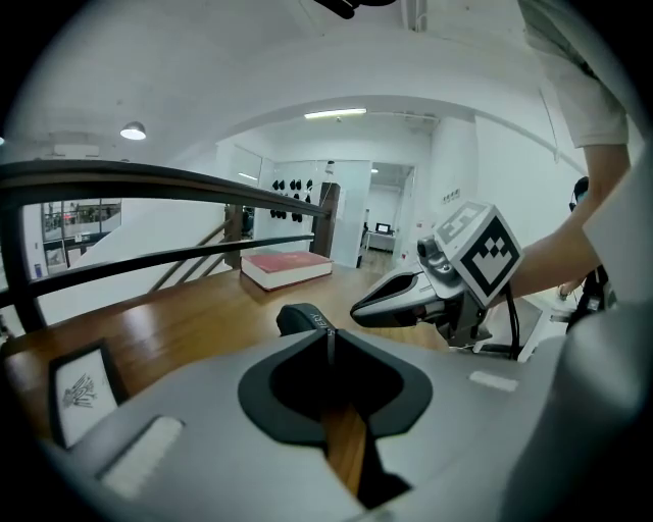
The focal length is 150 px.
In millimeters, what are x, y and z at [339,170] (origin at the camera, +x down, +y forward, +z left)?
(-1897, 3072, -225)

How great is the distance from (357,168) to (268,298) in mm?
3352

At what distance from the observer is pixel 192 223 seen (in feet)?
4.648

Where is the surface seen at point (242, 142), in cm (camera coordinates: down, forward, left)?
(-242.5, 251.0, 180.8)

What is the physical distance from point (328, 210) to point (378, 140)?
2604 mm

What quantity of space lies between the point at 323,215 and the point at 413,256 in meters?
1.535

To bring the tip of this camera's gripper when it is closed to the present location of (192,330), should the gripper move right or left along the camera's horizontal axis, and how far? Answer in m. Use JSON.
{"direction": "left", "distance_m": 0.221}

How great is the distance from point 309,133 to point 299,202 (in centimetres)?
342.9

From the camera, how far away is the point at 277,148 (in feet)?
11.021

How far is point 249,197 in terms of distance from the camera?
51.1 cm

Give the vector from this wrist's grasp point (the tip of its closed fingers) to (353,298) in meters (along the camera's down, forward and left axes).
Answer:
(0.053, 0.282, -0.057)

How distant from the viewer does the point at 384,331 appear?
0.858ft

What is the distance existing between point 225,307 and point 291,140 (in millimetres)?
4256

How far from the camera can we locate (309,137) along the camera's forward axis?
3.042m

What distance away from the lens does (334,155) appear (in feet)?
9.898

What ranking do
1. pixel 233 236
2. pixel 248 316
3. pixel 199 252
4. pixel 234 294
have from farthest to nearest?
pixel 233 236 > pixel 199 252 > pixel 234 294 > pixel 248 316

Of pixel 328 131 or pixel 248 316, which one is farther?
pixel 328 131

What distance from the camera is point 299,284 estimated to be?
424 millimetres

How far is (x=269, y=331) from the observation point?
0.745 feet

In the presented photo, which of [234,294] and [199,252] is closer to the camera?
[234,294]

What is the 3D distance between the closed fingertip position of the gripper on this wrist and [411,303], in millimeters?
79

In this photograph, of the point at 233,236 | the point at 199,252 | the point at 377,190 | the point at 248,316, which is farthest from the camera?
the point at 377,190

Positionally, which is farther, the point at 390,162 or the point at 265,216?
the point at 265,216

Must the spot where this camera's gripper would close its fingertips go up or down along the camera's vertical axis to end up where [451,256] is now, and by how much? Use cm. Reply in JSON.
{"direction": "up", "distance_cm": 5.5}

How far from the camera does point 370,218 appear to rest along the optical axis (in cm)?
489.0

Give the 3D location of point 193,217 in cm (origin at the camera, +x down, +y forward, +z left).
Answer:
(-46.9, 141.5, 157.5)

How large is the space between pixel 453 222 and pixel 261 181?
4175 millimetres
